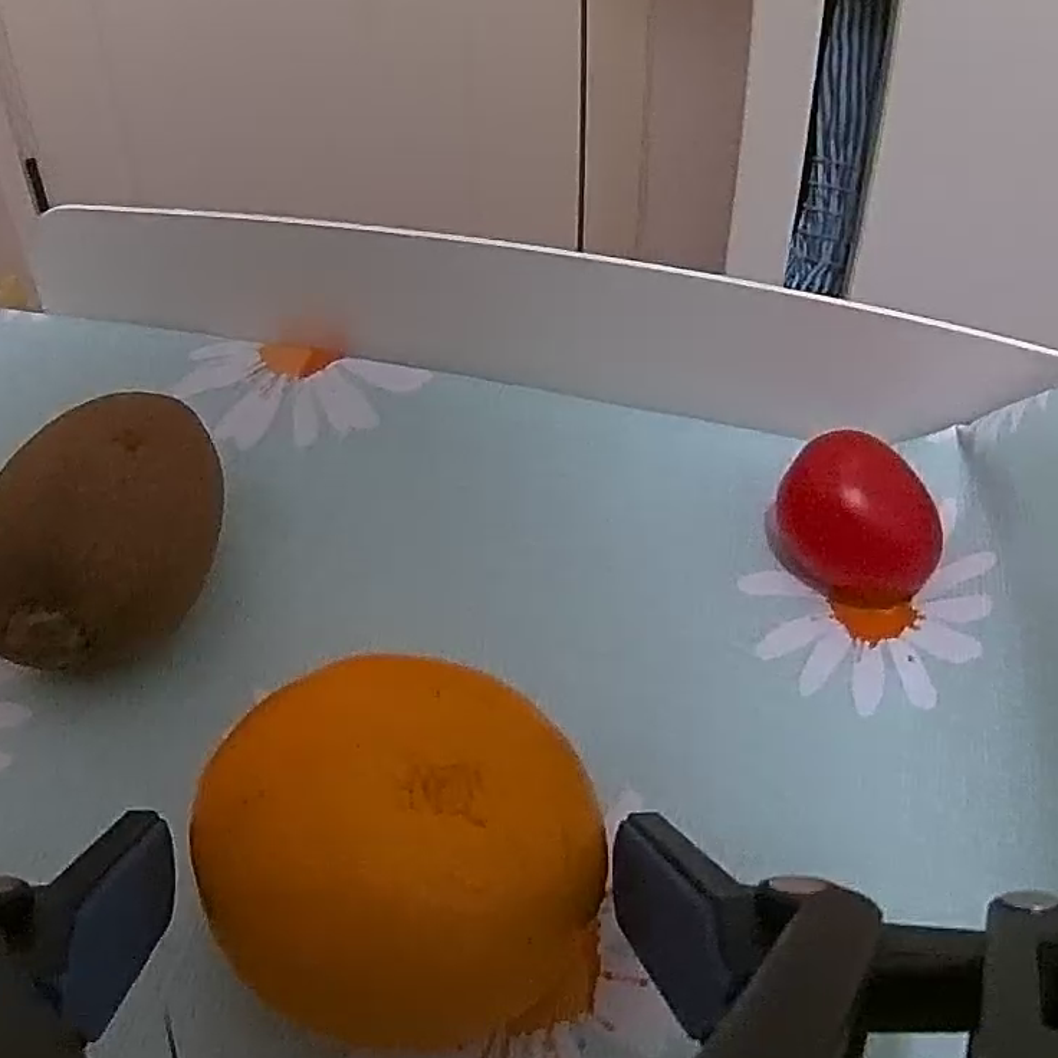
- the orange @ (390, 834) width estimate: 5.0 centimeters
- the kiwi/the orange @ (390, 834) closer to camera: the orange
- depth reading for the daisy-print cloth: 17.6 centimeters
- camera depth of the small red fruit @ (861, 529): 19.0 centimeters
